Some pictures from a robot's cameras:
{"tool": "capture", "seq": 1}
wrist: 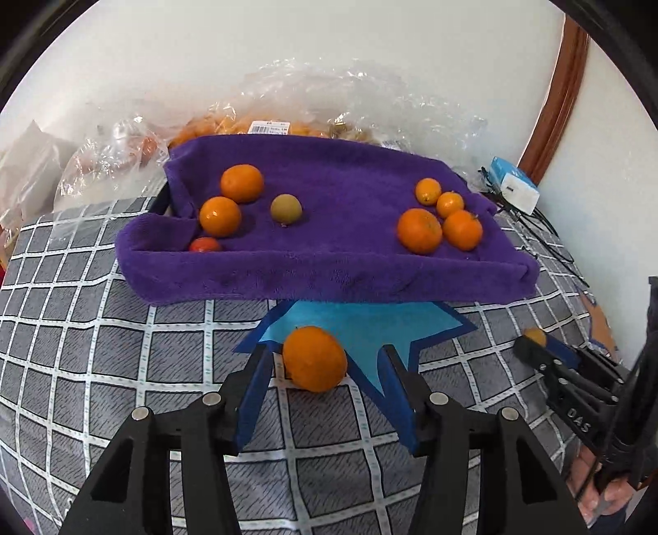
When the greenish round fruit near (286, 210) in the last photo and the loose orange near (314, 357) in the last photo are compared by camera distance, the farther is the greenish round fruit.
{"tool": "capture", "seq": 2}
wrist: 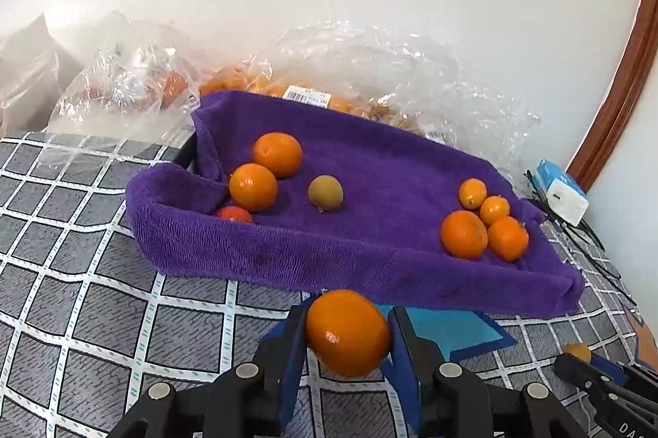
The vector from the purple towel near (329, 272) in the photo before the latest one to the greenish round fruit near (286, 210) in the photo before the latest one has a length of 76 millimeters.
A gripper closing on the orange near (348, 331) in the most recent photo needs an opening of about 29 millimeters.
